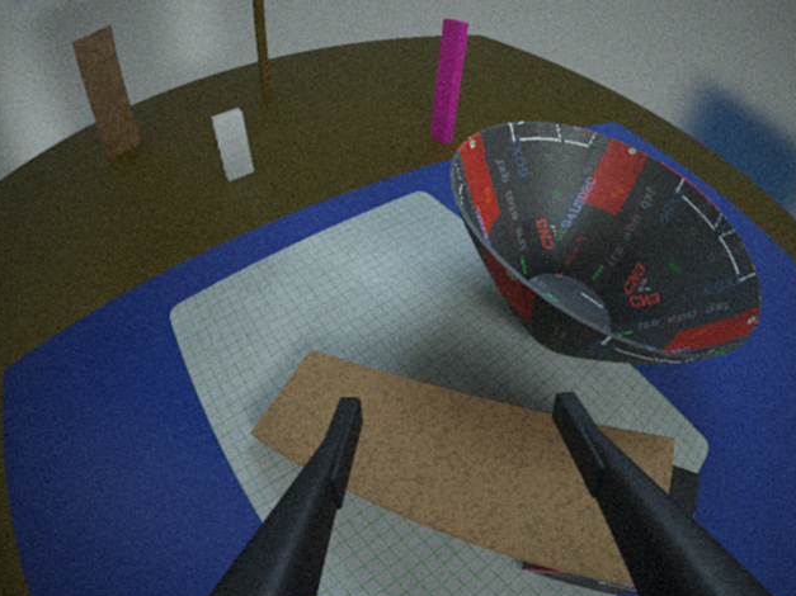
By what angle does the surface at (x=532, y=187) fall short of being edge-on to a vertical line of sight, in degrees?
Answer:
31°
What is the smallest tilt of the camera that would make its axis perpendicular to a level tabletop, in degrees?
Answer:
39°
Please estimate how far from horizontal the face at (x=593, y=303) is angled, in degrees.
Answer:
1°
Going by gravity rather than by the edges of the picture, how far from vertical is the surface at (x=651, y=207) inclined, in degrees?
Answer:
30°
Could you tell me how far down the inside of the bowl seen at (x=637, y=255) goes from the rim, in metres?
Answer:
0.124 meters
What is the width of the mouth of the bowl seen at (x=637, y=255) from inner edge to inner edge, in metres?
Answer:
0.244 meters
